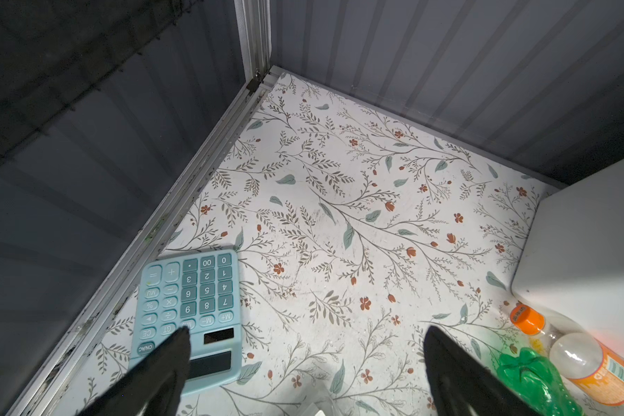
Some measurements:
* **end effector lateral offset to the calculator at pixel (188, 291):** 0.142m left
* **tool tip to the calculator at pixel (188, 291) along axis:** 0.155m
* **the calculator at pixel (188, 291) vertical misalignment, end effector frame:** 0.129m down
